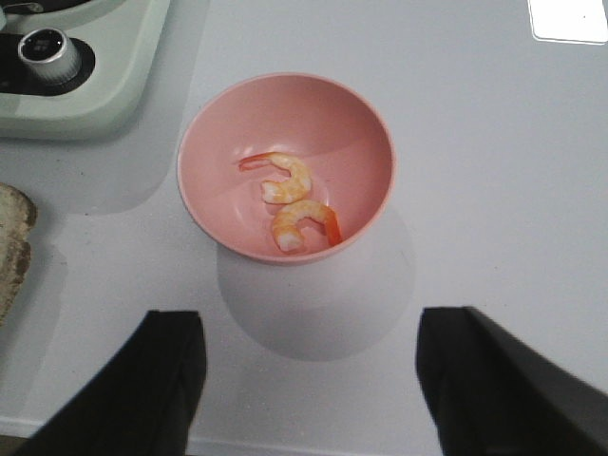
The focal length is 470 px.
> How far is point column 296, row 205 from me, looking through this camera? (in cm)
32.6 cm
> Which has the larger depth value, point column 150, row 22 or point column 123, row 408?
point column 150, row 22
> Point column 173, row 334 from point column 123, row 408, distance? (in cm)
2.0 cm
